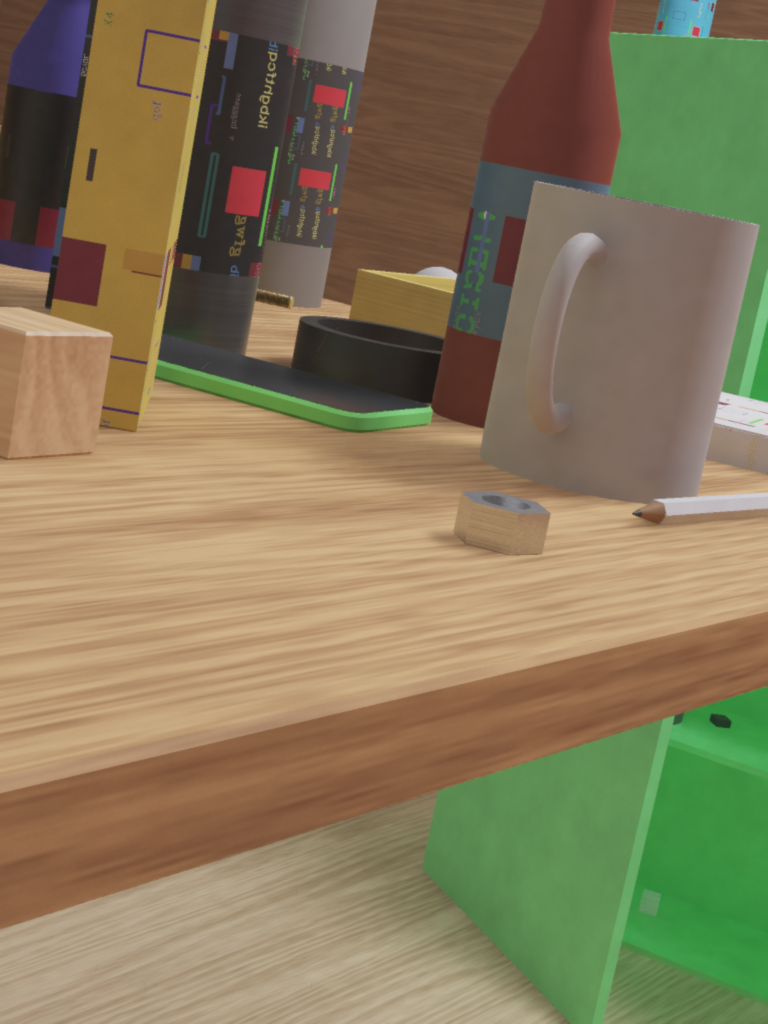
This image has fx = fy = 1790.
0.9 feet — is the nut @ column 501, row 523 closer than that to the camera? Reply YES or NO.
NO.
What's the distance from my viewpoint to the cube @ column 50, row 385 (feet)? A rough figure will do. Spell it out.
Two feet.
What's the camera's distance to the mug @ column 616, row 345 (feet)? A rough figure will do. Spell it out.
Two feet.
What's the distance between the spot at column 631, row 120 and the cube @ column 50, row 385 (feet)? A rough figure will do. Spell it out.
Five feet.
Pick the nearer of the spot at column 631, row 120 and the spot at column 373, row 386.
The spot at column 373, row 386.
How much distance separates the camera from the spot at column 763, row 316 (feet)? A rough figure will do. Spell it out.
Six feet.
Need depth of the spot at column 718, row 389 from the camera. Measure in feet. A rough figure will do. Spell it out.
Two feet.
